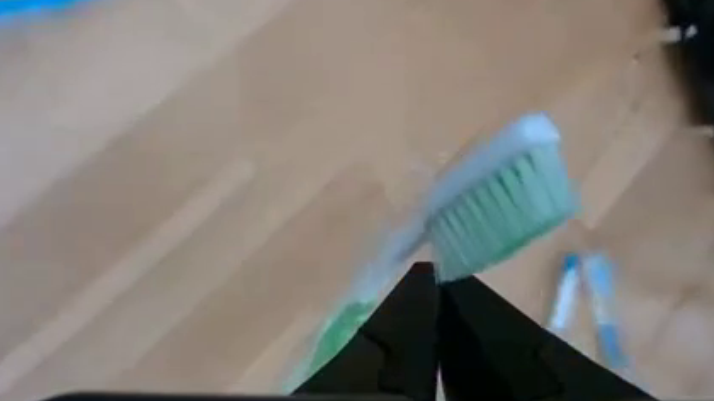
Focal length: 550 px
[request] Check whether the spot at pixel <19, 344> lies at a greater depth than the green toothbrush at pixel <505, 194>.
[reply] Yep
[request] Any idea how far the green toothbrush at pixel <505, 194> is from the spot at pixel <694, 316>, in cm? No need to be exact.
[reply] I'd say 56 cm.
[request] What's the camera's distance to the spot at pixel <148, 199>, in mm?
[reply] The spot at pixel <148, 199> sits about 280 mm away.
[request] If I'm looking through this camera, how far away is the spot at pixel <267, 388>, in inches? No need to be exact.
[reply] 13 in, roughly.
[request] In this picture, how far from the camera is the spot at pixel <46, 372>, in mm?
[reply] The camera is 266 mm from the spot at pixel <46, 372>.
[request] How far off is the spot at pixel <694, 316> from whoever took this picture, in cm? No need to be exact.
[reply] It's roughly 53 cm from the lens.
